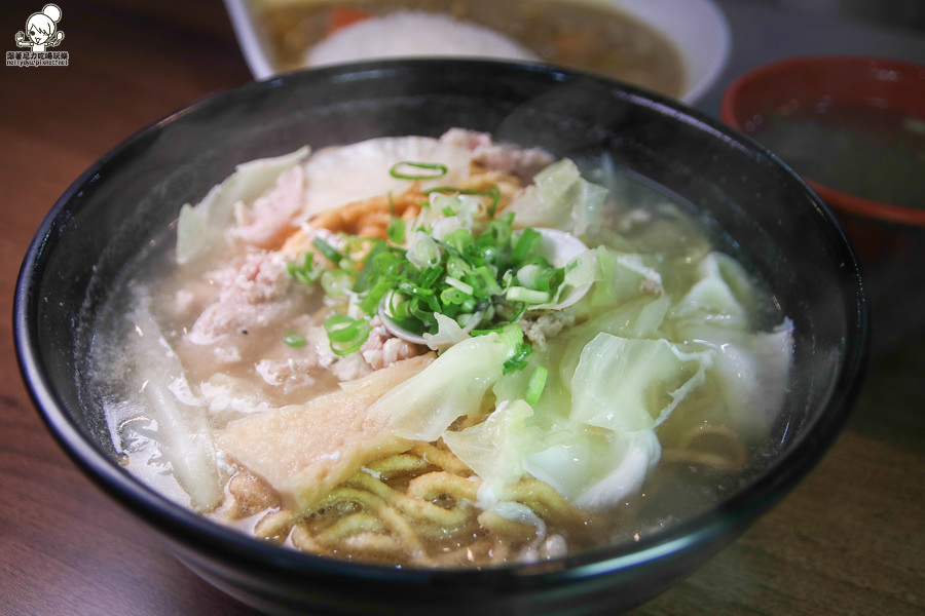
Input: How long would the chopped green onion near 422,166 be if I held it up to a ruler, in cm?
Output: 1.9 cm
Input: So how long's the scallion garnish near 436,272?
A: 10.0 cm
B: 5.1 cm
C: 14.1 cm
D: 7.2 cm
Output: D
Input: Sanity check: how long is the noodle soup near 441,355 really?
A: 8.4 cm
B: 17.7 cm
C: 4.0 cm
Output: B
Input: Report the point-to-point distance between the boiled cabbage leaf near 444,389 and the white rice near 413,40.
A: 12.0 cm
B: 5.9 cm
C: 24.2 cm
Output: C
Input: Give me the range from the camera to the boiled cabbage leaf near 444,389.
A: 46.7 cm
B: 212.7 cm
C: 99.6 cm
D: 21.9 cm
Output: D
